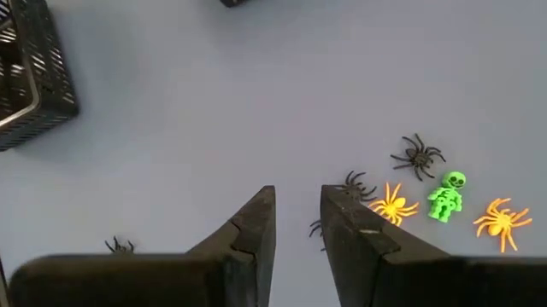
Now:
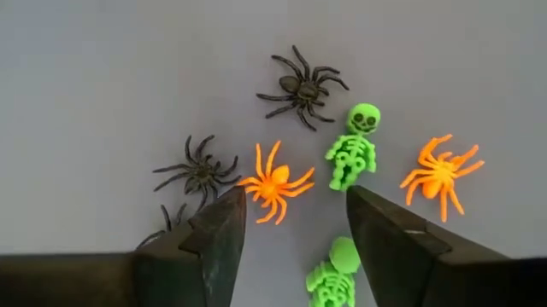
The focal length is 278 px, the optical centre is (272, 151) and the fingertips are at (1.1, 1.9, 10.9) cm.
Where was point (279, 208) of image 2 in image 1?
[396, 221]
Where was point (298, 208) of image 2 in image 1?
[408, 223]
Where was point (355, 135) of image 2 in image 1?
[450, 188]
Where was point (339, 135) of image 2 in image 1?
[437, 186]
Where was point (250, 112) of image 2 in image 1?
[385, 164]
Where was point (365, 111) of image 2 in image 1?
[458, 176]
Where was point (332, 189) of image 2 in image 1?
[430, 217]
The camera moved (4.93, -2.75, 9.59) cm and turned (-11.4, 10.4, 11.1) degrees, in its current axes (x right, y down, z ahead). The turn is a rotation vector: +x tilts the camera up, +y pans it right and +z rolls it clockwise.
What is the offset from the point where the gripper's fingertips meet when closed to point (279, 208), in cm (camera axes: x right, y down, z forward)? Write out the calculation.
In image 1: (396, 221)
Lens distortion: small
With the camera's turn undone = (396, 221) rotated by (11.4, -10.4, -11.1) degrees = (343, 144)
Disparity in x = 343 − 279 = 64 px
Pixels from centre = 343 − 272 = 71 px
Depth = (focal length × move right − pixels from centre × move ahead) / disparity = (278 × 4.93 − 71 × 9.59) / 64 = (1370.54 − 680.89) / 64 = 689.65 / 64 = 10.8 cm
Right of the camera = (x − centre x) × depth / focal length = (279 − 272) × 10.8 / 278 = 0.3 cm
Down from the camera = (y − centre y) × depth / focal length = (208 − 151) × 10.8 / 278 = 2.2 cm
From the fingertips = (right, down, depth) − fingertips = (0.3, 2.2, 10.8) − (1.1, 1.9, 10.9) = (-0.8, 0.3, -0.1) cm
Would closing now pinch that exact spot? yes
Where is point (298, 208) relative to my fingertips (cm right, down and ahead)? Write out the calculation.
In image 1: (408, 223)
Lens distortion: small
With the camera's turn undone = (408, 223) rotated by (11.4, -10.4, -11.1) degrees = (353, 143)
Disparity in y = 143 − 208 = -65 px
Pixels from centre = 143 − 151 = -8 px
Depth = (focal length × move down − pixels from centre × move ahead) / disparity = (278 × (-2.75) − (-8) × 9.59) / (-65) = (-764.5 − (-76.72)) / (-65) = -687.78 / (-65) = 10.6 cm
Right of the camera = (x − centre x) × depth / focal length = (298 − 272) × 10.6 / 278 = 1.0 cm
Down from the camera = (y − centre y) × depth / focal length = (208 − 151) × 10.6 / 278 = 2.2 cm
From the fingertips = (right, down, depth) − fingertips = (1.0, 2.2, 10.6) − (1.1, 1.9, 10.9) = (-0.1, 0.3, -0.3) cm
Would closing now pinch that exact spot? yes
